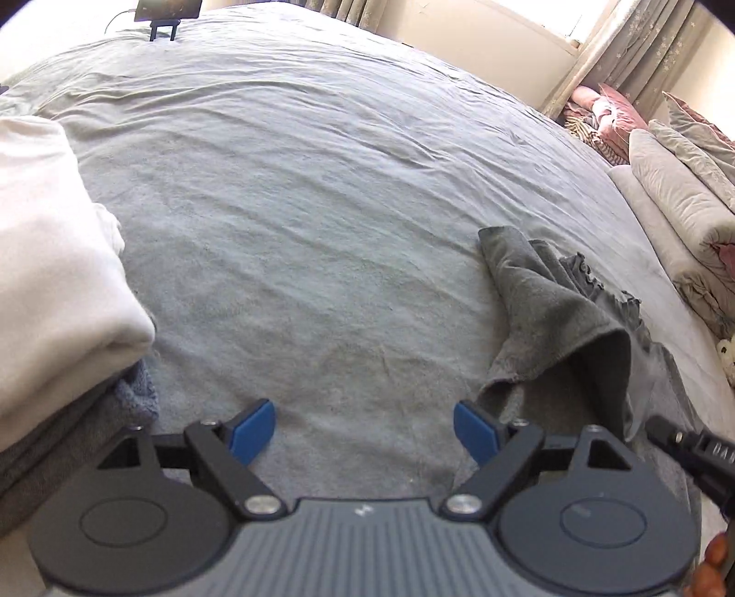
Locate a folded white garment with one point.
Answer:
[50, 285]

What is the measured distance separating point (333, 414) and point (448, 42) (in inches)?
94.88

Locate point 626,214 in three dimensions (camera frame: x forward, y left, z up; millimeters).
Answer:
(650, -674, 279)

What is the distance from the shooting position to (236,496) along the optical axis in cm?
6.3

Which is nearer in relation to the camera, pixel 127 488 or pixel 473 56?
pixel 127 488

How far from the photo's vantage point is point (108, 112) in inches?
9.78

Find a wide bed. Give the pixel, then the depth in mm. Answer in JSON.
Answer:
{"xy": [321, 193], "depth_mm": 256}

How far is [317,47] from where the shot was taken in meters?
0.59

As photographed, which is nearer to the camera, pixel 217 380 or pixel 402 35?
pixel 217 380

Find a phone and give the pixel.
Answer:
(168, 8)

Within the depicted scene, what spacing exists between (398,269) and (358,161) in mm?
137

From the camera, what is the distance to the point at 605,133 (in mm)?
1172

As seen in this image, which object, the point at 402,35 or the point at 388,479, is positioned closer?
the point at 388,479

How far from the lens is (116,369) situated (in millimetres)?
109

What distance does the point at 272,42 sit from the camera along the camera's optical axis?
54.3 cm

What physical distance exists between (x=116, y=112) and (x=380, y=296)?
35.7 centimetres

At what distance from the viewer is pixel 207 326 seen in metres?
0.16

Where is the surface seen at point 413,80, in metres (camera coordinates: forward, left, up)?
(0.609, -0.112, 0.532)

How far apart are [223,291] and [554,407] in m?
0.21

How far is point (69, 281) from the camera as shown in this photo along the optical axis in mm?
88
